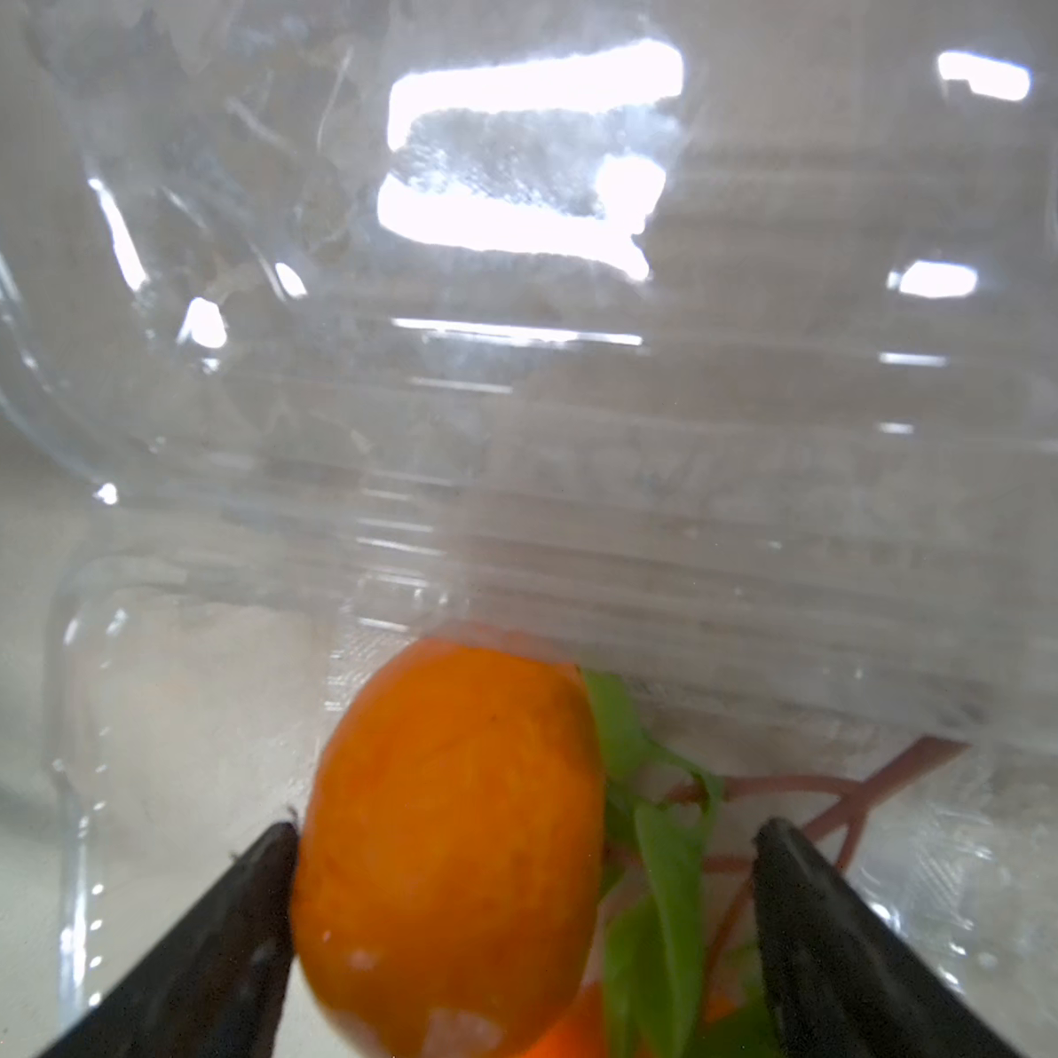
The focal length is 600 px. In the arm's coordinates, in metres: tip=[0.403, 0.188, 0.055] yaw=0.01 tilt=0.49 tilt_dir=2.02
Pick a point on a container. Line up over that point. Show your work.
Container: at (796, 357)
Where the gripper would land: (533, 868)
Gap right in the picture ~ 0.045 m
Gap up in the picture ~ 0.081 m
Picture right, in the arm's axes = (cos(yaw), sin(yaw)) = (cos(0.01), sin(0.01)) = (1.000, 0.010)
Picture up, in the arm's axes = (-sin(yaw), cos(yaw)) = (-0.010, 1.000)
Move = gap right * picture right + gap up * picture up = 0.045 * (1.000, 0.010) + 0.081 * (-0.010, 1.000) = (0.044, 0.081) m
New position = tip + move = (0.403, 0.188) + (0.044, 0.081) = (0.447, 0.269) m
Distance to move = sqrt(0.044**2 + 0.081**2) = 0.092 m
Lined up before the move (within 0.02 m)? 0.092 >= 0.02, so no
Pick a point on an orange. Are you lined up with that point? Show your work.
Orange: at (459, 907)
Where the gripper would land: (533, 868)
Gap right in the picture ~ -0.005 m
Gap up in the picture ~ 0.005 m (measured parallel to the ground, though from here the point appears below the landing spot)
Picture right, in the arm's axes = (cos(yaw), sin(yaw)) = (cos(0.01), sin(0.01)) = (1.000, 0.010)
Picture up, in the arm's axes = (-sin(yaw), cos(yaw)) = (-0.010, 1.000)
Move = gap right * picture right + gap up * picture up = -0.005 * (1.000, 0.010) + 0.005 * (-0.010, 1.000) = (-0.005, 0.005) m
New position = tip + move = (0.403, 0.188) + (-0.005, 0.005) = (0.398, 0.193) m
Distance to move = sqrt((-0.005)**2 + 0.005**2) = 0.007 m
Lined up (within 0.02 m)? 0.007 < 0.02, so yes
